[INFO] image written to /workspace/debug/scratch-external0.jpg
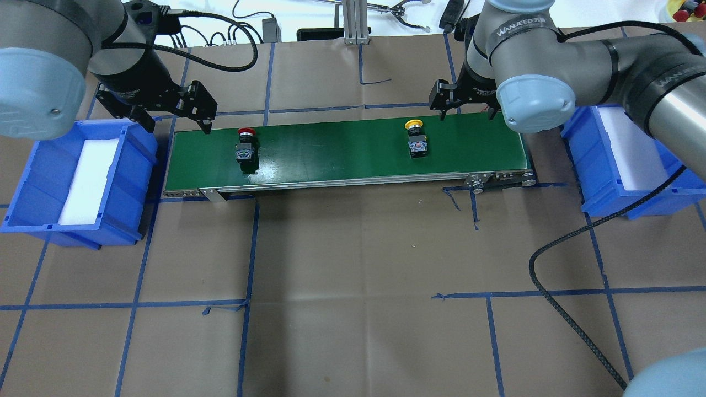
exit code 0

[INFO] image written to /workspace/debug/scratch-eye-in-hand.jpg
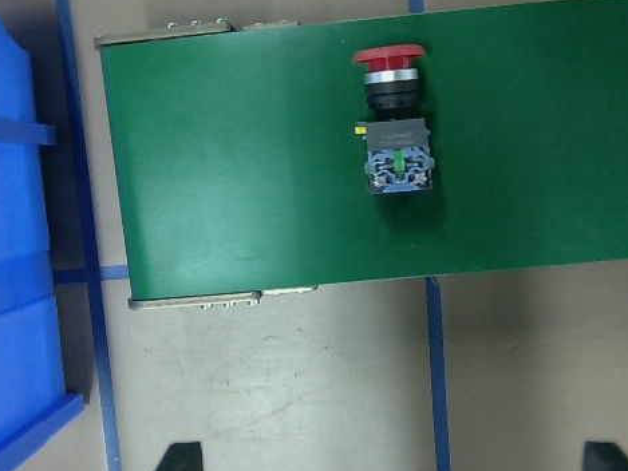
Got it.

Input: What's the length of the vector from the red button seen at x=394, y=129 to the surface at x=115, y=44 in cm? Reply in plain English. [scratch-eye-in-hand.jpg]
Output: A string stretched from the red button seen at x=394, y=129 to the surface at x=115, y=44 would measure 16.6 cm.
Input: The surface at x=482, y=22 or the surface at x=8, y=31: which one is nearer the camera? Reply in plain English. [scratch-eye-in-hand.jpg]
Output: The nearer to the camera, of the surface at x=482, y=22 and the surface at x=8, y=31, is the surface at x=482, y=22.
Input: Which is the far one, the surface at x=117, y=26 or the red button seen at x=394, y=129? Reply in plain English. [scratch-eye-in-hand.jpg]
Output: Depth comparison of the surface at x=117, y=26 and the red button seen at x=394, y=129: the farther is the surface at x=117, y=26.
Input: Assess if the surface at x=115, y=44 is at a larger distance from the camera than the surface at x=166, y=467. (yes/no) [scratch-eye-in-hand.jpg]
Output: Yes.
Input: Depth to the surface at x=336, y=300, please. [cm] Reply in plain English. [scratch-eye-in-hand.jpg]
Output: Measured from the camera, the surface at x=336, y=300 is 43.5 cm away.
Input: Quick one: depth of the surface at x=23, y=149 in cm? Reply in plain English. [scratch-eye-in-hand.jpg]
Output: The camera sees the surface at x=23, y=149 at a depth of 41.0 cm.
